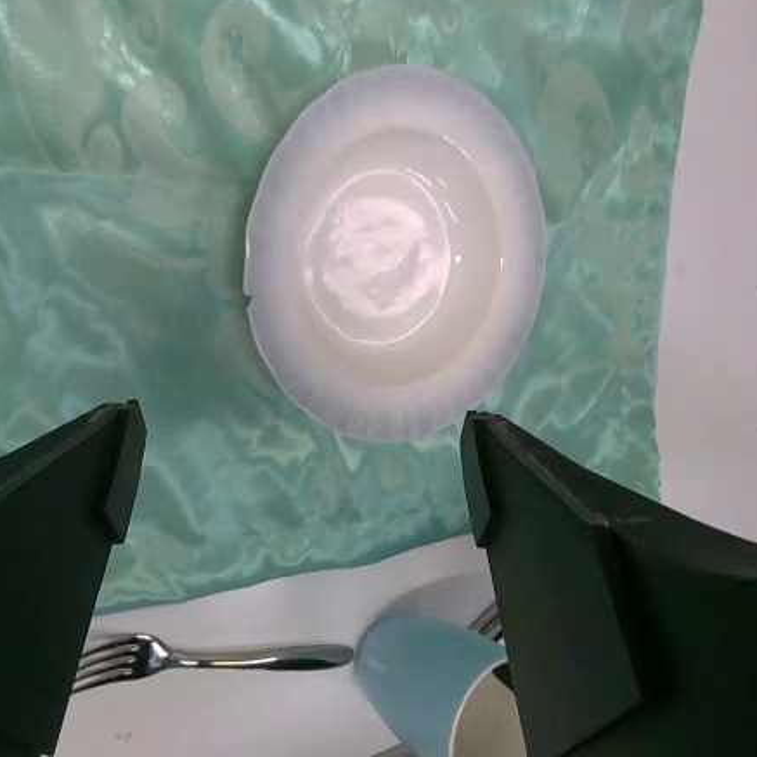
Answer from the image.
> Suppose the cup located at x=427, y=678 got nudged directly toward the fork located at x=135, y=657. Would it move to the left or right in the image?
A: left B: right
A
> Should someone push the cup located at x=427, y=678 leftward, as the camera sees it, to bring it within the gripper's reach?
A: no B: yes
B
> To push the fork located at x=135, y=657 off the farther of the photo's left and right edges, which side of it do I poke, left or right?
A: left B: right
A
